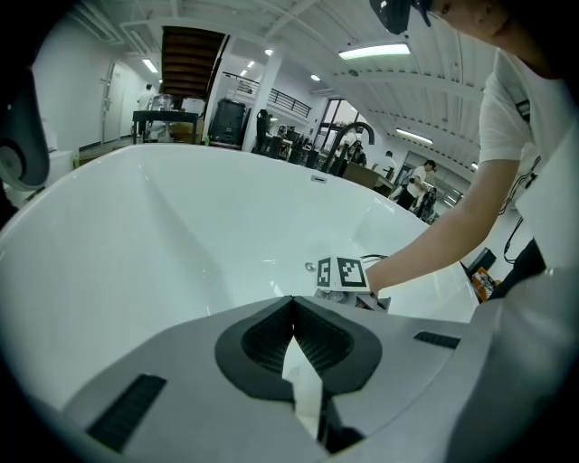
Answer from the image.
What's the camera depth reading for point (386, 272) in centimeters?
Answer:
22.9cm
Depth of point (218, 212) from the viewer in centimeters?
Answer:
44.0cm
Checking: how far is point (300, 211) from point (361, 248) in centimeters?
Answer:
67.7cm
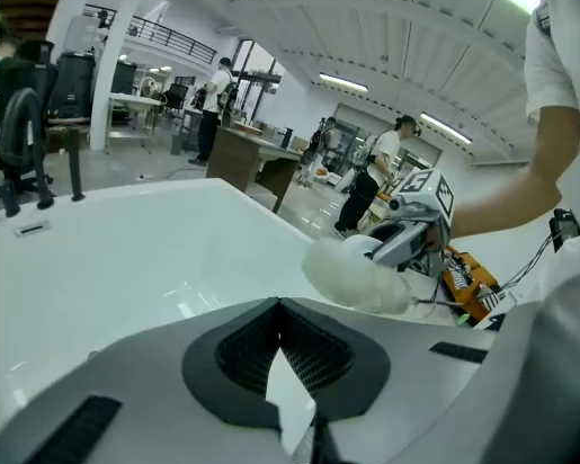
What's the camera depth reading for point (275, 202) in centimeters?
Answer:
202.9cm
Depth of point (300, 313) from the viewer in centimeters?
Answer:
9.1cm
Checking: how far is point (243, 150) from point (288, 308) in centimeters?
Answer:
121.8cm
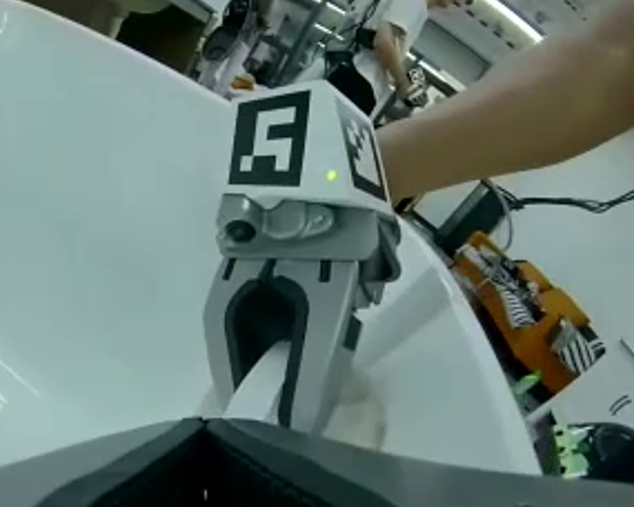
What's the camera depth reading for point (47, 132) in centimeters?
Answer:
31.1cm
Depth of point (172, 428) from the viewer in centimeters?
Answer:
9.2cm
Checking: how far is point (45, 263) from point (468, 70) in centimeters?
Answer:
602.4cm
